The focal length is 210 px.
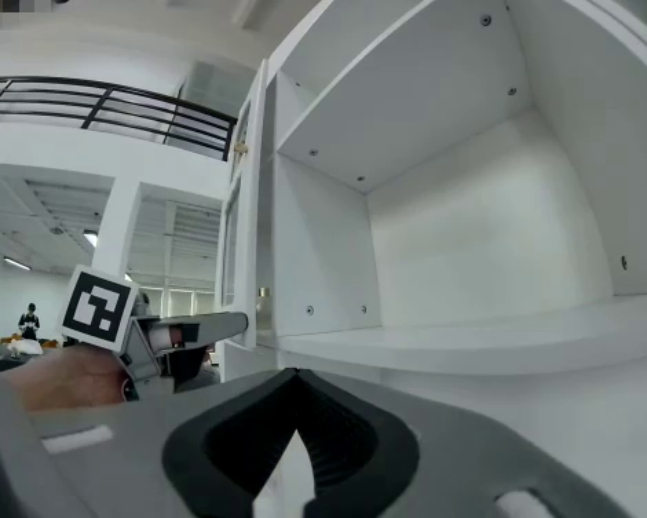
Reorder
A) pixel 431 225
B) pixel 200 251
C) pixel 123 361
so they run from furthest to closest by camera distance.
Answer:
pixel 200 251, pixel 431 225, pixel 123 361

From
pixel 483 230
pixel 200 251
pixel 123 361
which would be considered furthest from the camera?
pixel 200 251

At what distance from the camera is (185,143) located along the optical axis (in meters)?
1.74

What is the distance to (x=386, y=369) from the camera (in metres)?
0.37

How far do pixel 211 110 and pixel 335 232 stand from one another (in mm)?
2607

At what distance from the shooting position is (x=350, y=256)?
1.258 ft

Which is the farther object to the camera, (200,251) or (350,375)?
(200,251)

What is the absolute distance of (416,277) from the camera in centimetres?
36.6

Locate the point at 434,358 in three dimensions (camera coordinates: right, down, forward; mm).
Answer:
(64, 55, 106)

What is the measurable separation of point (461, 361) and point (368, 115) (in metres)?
0.32

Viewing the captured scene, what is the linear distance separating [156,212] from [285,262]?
2.30 metres

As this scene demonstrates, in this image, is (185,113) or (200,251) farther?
(200,251)

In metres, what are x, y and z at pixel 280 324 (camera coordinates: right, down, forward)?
(-0.055, 0.085, 0.257)

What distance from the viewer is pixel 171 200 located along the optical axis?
1.54m

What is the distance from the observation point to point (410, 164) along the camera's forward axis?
38.5cm

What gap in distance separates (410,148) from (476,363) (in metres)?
0.36

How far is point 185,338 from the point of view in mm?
175

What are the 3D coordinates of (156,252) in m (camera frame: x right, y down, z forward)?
(-2.525, -0.122, 2.575)

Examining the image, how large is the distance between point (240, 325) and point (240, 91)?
153.29 inches

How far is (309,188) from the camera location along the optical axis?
0.36 metres

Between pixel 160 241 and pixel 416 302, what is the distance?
3066mm

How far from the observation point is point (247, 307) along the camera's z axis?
0.805 feet

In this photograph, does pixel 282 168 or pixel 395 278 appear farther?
pixel 395 278
